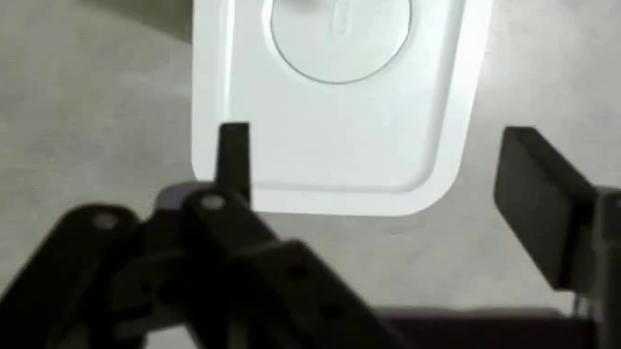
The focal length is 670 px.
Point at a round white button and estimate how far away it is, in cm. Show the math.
Position in the image: (341, 12)
Edges: (272, 15), (410, 15)
Size in pixels = 410 − 272 = 138 px
Actual size ≈ 4.9 cm
Depth = focal length × actual size / size in pixels = 670 × 4.9 / 138 = 23.8 cm
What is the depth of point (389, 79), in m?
0.246
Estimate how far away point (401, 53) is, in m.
0.243
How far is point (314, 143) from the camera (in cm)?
25.4
